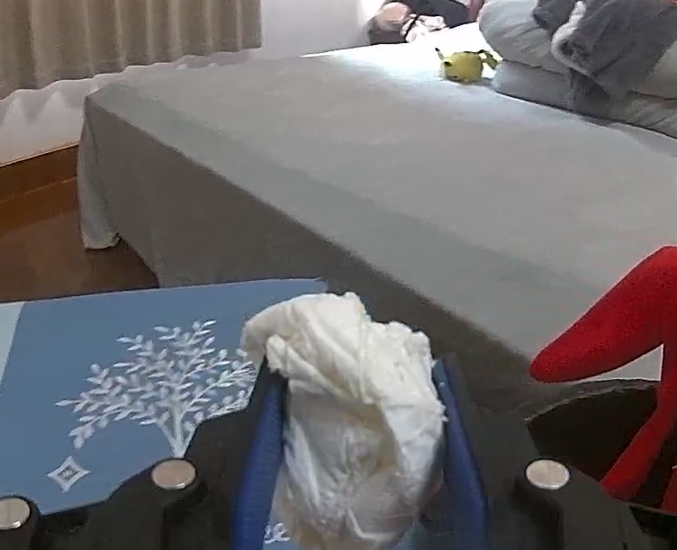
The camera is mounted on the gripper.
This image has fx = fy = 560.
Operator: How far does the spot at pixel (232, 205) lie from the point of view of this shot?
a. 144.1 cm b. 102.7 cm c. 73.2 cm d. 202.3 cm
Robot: b.
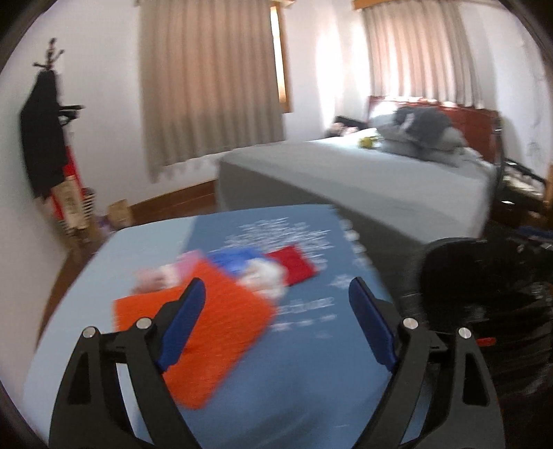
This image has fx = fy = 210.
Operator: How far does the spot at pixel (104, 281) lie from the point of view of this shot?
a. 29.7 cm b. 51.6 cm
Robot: a.
